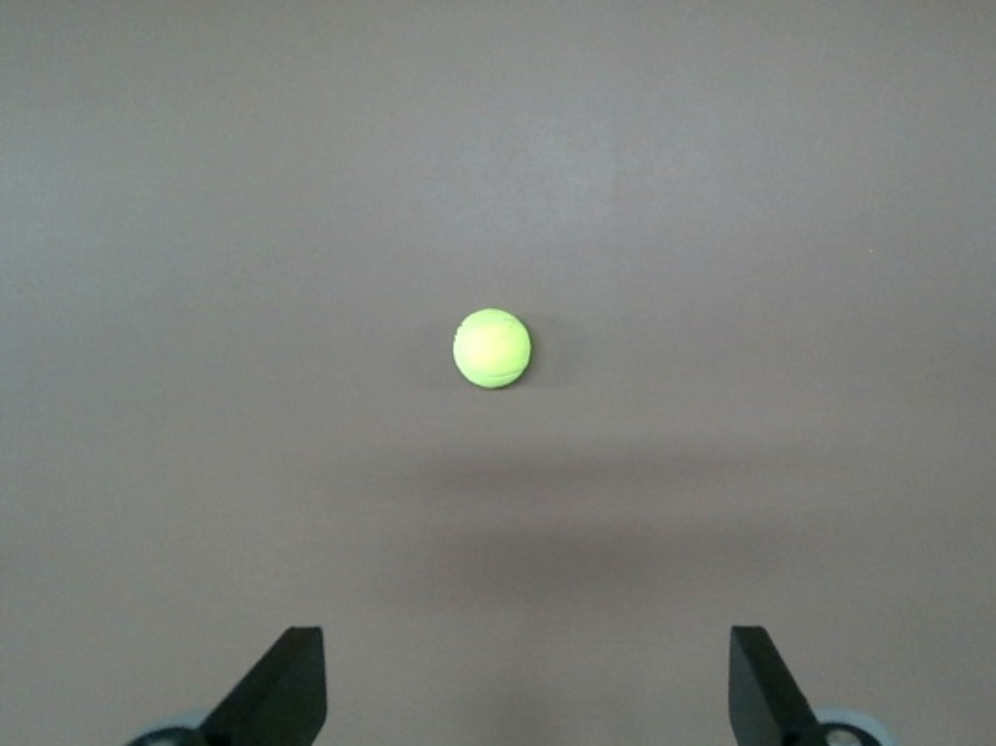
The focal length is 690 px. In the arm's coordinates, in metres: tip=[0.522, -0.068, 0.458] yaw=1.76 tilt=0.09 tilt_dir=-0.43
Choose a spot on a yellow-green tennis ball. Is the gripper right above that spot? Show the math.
Yellow-green tennis ball: at (490, 342)
Spot straight below the gripper: (587, 364)
Offset right in the image ≈ -0.079 m
Offset up in the image ≈ 0.026 m
Image right, in the arm's axes = (cos(yaw), sin(yaw)) = (cos(1.76), sin(1.76)) = (-0.188, 0.982)
Image up, in the arm's axes = (-sin(yaw), cos(yaw)) = (-0.982, -0.188)
Move = offset right × image right + offset up × image up = -0.079 × (-0.188, 0.982) + 0.026 × (-0.982, -0.188) = (-0.011, -0.082) m
Goal = tip + move = (0.522, -0.068) + (-0.011, -0.082) = (0.511, -0.150) m
Length of the move = √((-0.011)² + (-0.082)²) = 0.083 m
Lined up (within 0.02 m)? 0.083 ≥ 0.02, so no
